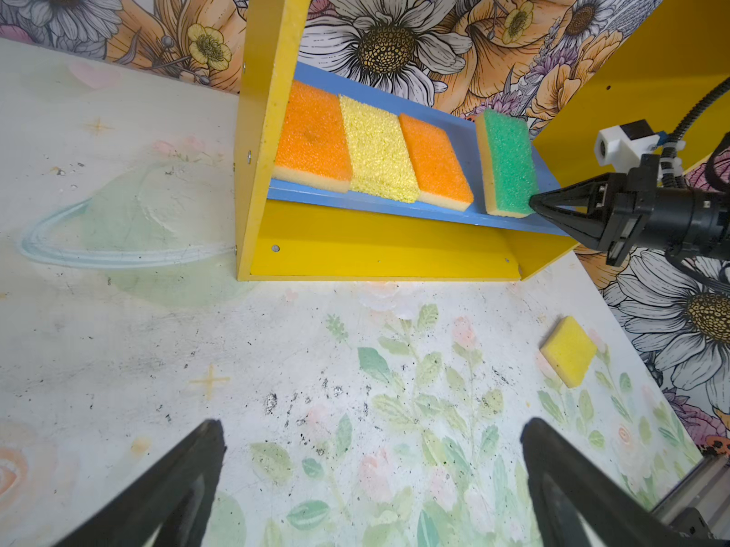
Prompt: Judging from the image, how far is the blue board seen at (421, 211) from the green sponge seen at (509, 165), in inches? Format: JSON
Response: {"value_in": 5.0}

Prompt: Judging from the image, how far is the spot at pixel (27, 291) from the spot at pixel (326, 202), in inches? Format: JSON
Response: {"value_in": 10.4}

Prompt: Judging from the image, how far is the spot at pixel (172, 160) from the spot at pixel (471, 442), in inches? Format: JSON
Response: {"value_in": 19.5}

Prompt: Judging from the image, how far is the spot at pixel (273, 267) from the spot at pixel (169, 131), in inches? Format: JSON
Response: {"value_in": 9.3}

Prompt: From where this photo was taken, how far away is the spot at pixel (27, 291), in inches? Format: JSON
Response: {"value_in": 10.8}

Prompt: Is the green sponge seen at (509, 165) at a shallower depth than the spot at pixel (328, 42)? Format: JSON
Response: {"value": true}

